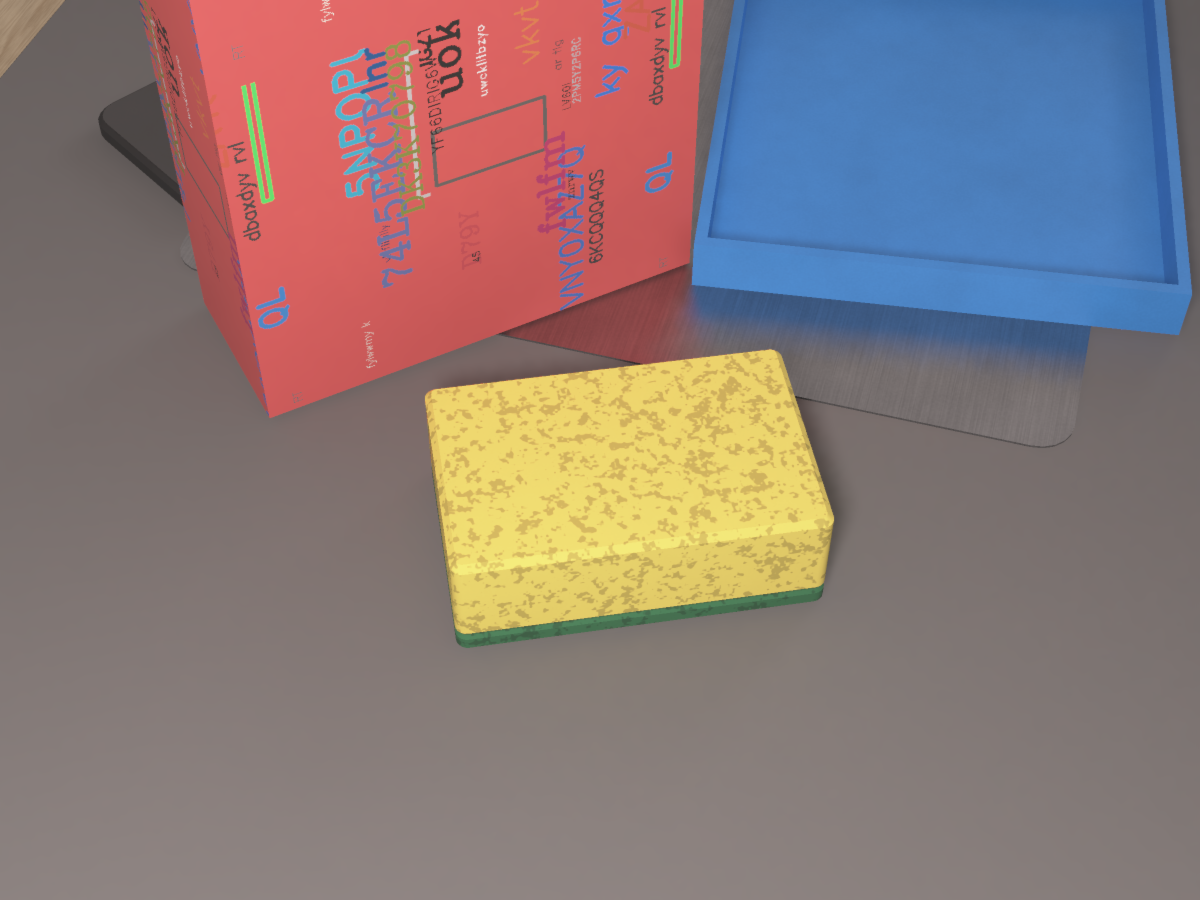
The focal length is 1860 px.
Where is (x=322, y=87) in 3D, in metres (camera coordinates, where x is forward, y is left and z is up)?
(0.522, 0.078, 0.102)

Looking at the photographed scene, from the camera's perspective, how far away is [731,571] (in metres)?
0.54

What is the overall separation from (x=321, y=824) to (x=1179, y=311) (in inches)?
12.95

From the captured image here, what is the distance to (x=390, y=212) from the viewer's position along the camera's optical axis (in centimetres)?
56.7

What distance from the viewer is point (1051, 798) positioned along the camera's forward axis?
513 millimetres

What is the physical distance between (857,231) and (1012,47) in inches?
5.07

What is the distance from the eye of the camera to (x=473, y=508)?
1.742ft

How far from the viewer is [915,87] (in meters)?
0.71

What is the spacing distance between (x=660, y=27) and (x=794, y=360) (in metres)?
0.12

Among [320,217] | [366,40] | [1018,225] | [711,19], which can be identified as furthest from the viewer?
[711,19]

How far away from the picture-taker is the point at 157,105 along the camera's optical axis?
0.70 metres

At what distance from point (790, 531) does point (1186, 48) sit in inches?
12.99

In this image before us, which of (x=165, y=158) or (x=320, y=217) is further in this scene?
(x=165, y=158)

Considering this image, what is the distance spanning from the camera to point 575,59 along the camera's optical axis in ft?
1.84

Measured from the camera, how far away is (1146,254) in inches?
25.69

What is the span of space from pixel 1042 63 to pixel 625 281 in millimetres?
205

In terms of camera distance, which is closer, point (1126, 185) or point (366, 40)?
point (366, 40)

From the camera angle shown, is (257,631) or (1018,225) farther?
(1018,225)

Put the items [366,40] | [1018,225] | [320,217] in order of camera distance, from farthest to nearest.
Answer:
1. [1018,225]
2. [320,217]
3. [366,40]

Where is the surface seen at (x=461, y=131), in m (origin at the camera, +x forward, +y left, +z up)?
(0.559, 0.042, 0.096)

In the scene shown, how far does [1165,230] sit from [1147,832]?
0.24 metres

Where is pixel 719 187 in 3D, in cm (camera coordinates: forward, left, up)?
(67.5, -4.3, 9.5)

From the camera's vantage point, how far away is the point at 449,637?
54.8 centimetres
